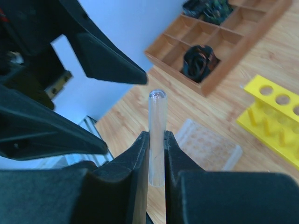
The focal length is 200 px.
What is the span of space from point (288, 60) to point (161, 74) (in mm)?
337

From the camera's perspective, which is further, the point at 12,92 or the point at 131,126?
the point at 131,126

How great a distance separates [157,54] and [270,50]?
33.7 centimetres

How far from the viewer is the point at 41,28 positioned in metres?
0.177

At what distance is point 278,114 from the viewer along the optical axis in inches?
14.75

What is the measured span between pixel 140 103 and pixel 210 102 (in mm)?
213

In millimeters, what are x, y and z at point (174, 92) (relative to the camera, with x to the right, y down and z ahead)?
(71, -54, 559)

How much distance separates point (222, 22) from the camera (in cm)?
52.5

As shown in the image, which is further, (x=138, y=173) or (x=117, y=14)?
(x=117, y=14)

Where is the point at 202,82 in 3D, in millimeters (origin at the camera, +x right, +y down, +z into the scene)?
(125, -68, 462)

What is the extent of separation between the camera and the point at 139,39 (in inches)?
25.20

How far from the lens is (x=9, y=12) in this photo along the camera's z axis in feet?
0.506

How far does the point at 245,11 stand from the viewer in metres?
0.518

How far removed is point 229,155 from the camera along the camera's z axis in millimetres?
396

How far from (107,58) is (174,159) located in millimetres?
138

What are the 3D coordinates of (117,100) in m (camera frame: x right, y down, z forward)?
(-0.112, -0.039, 0.729)

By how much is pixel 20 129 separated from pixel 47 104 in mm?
46

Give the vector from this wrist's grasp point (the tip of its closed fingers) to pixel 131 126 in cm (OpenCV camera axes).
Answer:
(-5.5, 2.2, 43.1)

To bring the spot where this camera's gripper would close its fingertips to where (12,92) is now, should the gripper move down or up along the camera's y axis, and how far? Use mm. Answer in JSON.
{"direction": "up", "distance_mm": 31}

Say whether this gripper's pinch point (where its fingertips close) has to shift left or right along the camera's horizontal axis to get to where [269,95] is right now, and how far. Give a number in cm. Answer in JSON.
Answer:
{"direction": "right", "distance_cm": 19.9}

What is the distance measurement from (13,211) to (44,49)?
7.71 inches

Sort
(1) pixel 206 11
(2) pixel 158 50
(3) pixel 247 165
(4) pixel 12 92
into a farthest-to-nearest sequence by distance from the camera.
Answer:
1. (2) pixel 158 50
2. (1) pixel 206 11
3. (3) pixel 247 165
4. (4) pixel 12 92

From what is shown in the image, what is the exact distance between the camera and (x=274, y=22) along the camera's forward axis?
49.1cm

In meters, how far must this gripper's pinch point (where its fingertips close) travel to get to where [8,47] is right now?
0.137

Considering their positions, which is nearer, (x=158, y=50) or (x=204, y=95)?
(x=204, y=95)

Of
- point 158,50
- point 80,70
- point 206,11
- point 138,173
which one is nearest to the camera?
point 138,173

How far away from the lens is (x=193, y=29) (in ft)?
1.917
